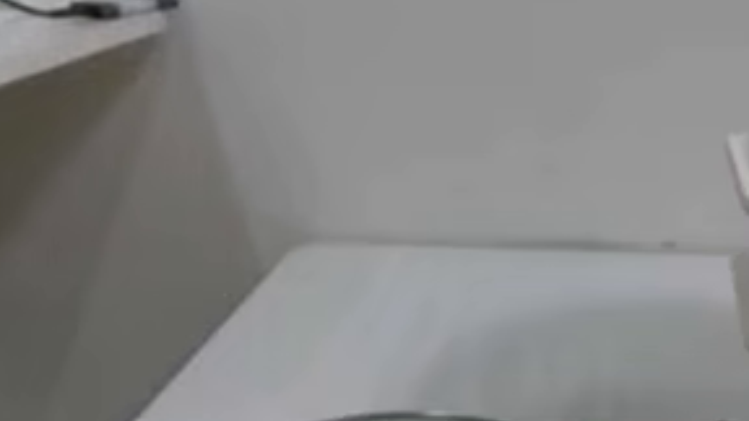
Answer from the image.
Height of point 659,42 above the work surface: 171 mm
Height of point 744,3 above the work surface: 200 mm
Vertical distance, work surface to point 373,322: 0 mm
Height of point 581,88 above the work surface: 135 mm
